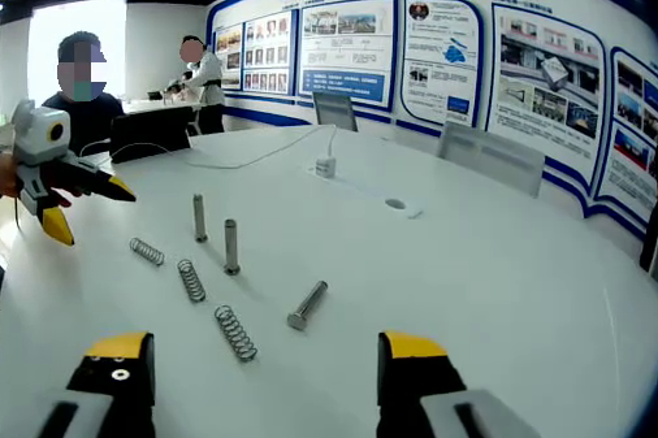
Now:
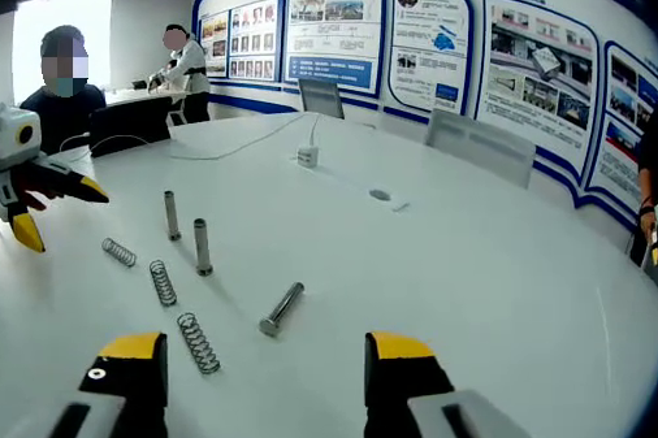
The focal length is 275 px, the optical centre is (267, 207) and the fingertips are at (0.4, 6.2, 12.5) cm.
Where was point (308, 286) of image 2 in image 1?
[330, 285]
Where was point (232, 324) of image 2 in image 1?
[260, 318]
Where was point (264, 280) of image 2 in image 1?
[289, 279]
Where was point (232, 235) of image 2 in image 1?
[256, 239]
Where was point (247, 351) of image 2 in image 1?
[276, 343]
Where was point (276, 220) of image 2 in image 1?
[298, 225]
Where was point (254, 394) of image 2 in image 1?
[283, 383]
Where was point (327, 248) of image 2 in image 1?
[346, 251]
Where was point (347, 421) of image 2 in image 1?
[359, 421]
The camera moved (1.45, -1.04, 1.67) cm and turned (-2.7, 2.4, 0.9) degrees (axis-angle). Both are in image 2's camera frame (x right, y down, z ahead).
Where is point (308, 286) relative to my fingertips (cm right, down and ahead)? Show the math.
In image 1: (330, 285)
Lens distortion: small
Without the rotation = (330, 285) rotated by (2.7, -2.4, -0.9) degrees = (318, 270)
Shift in y = 270 - 286 = -16 px
Pixels from centre = 270 - 207 = 63 px
Depth = (focal length * move down - pixels from centre * move ahead) / shift = (275 * (-1.04) - 63 * 1.67) / (-16) = (-286 - 105.21) / (-16) = -391.21 / (-16) = 24.5 cm
Right of the camera ≈ 3.8 cm
Down from the camera ≈ 7.3 cm
Offset = (right, down, depth) - fingertips = (3.8, 7.3, 24.5) - (0.4, 6.2, 12.5) = (3.4, 1.1, 12.0) cm
Is that point where the fingertips would close? no
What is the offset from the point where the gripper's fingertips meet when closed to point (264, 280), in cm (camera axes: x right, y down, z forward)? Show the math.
In image 1: (289, 279)
Lens distortion: small
Without the rotation = (289, 279) rotated by (2.7, -2.4, -0.9) degrees = (278, 265)
Shift in y = 265 - 280 = -15 px
Pixels from centre = 265 - 207 = 58 px
Depth = (focal length * move down - pixels from centre * move ahead) / shift = (275 * (-1.04) - 58 * 1.67) / (-15) = (-286 - 96.86) / (-15) = -382.86 / (-15) = 25.5 cm
Right of the camera = (x - centre x) * depth / focal length = (264 - 267) * 25.5 / 275 = -0.3 cm
Down from the camera = (y - centre y) * depth / focal length = (280 - 207) * 25.5 / 275 = 6.8 cm
Offset = (right, down, depth) - fingertips = (-0.3, 6.8, 25.5) - (0.4, 6.2, 12.5) = (-0.7, 0.6, 13.0) cm
Is that point where the fingertips would close? no
